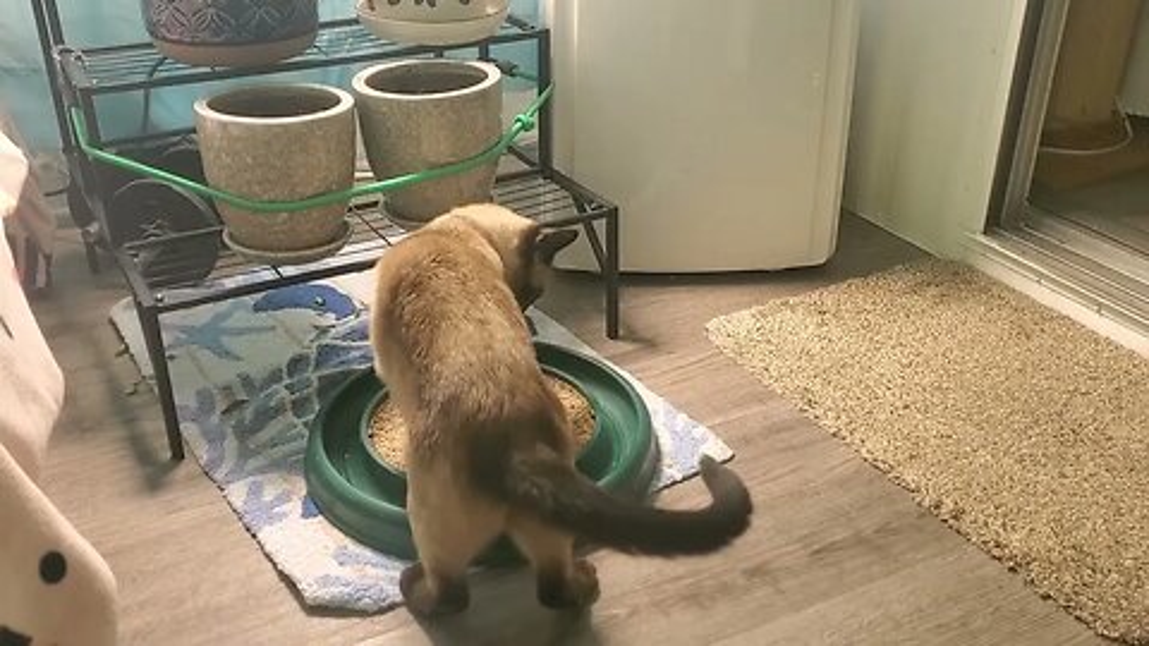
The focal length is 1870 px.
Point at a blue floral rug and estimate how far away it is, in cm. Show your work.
Pixel: (278, 403)
Endpoints: (144, 374), (728, 455)
Size in the image = sqrt((728 - 144)**2 + (455 - 374)**2) = 590 px
Physical size ~ 74.1 cm
Distance from the camera = focal length * physical size / size in the image = 1870 * 74.1 / 590 = 234.9 cm
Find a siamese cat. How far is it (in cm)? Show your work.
Pixel: (501, 419)
Endpoints: (410, 238), (592, 601)
Size in the image = sqrt((592 - 410)**2 + (601 - 238)**2) = 406 px
Physical size ~ 41.0 cm
Distance from the camera = focal length * physical size / size in the image = 1870 * 41.0 / 406 = 188.8 cm
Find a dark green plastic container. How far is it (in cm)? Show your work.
Pixel: (386, 489)
Endpoints: (307, 479), (649, 422)
Size in the image = sqrt((649 - 307)**2 + (479 - 422)**2) = 347 px
Physical size ~ 40.7 cm
Distance from the camera = focal length * physical size / size in the image = 1870 * 40.7 / 347 = 219.3 cm
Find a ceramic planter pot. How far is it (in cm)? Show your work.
Pixel: (281, 166)
Endpoints: (264, 87), (298, 261)
Size in the image = sqrt((298 - 264)**2 + (261 - 87)**2) = 177 px
Physical size ~ 21.3 cm
Distance from the camera = focal length * physical size / size in the image = 1870 * 21.3 / 177 = 225.0 cm
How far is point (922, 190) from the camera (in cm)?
280.6
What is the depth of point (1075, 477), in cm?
222.0
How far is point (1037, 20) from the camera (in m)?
2.566
